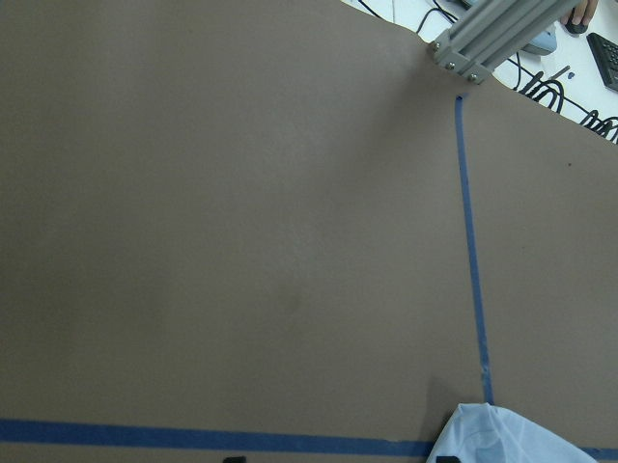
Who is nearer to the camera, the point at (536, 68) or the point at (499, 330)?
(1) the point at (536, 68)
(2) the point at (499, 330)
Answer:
2
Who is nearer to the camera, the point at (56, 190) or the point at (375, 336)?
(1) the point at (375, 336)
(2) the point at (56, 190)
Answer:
2
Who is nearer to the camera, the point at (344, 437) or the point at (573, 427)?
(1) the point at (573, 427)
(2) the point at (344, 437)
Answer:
2
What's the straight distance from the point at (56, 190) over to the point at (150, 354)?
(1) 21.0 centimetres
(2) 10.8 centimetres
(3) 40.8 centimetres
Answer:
2
